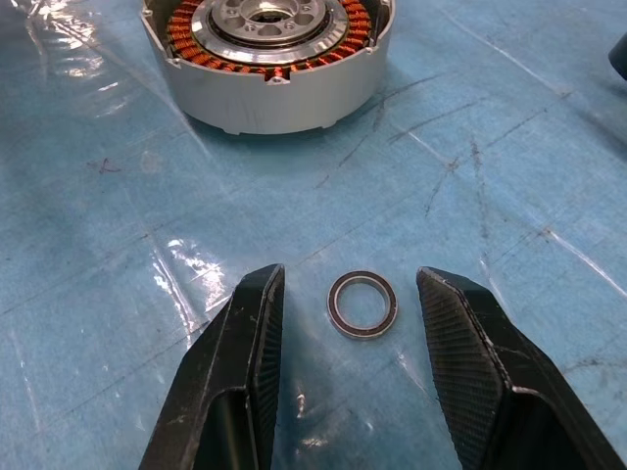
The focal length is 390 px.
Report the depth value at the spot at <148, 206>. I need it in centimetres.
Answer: 12.7 cm
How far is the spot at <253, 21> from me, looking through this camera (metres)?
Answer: 0.138 m
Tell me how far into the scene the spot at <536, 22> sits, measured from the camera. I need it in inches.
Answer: 7.2 in
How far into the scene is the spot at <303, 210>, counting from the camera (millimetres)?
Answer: 126 mm
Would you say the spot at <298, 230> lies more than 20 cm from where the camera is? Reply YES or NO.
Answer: NO
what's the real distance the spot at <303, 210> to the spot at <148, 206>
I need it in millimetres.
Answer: 51 mm
